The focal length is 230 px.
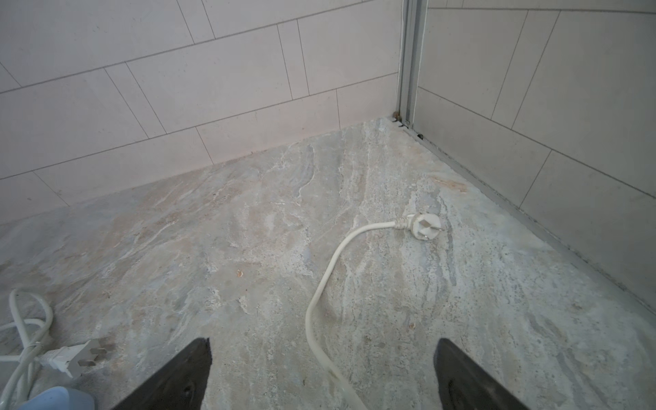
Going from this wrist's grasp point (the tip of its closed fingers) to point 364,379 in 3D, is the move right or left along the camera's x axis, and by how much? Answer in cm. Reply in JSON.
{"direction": "right", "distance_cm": 4.2}

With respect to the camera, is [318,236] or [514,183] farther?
[514,183]

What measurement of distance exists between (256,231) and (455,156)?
1.305 feet

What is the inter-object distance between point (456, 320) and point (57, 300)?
0.49 metres

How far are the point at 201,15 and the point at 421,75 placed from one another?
42.7cm

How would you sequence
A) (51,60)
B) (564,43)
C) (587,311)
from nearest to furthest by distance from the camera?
(587,311) < (564,43) < (51,60)

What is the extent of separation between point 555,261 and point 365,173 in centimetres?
25.0

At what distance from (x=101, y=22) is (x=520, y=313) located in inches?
26.13

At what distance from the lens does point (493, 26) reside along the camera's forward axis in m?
0.32

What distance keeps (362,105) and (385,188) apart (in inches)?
10.74

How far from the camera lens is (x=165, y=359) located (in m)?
0.23

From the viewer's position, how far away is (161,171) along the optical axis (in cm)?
52.5

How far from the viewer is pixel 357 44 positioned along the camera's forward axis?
0.46 metres

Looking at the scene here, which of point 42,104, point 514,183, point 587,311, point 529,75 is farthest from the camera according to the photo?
point 42,104

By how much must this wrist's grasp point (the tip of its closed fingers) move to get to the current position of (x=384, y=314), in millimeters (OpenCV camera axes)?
(68, 35, 132)

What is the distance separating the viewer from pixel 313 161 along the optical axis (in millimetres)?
447

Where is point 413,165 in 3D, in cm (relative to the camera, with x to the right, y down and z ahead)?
(16.2, -8.6, 38.3)

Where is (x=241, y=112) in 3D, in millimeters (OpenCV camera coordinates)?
(-160, -215, 490)

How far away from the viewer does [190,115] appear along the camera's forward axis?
474mm

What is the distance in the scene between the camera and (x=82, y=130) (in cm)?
44.7

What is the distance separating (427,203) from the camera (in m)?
0.32

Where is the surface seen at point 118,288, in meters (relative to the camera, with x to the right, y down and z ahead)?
(-0.264, 0.083, 0.307)

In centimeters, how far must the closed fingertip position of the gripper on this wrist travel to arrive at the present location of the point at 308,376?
13.1

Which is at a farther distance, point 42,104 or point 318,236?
point 42,104

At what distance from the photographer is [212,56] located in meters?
0.42

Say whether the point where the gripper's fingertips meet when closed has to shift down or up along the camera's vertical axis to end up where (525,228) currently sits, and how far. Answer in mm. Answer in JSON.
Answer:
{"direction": "up", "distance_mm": 43}

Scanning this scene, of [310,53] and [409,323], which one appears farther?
[310,53]
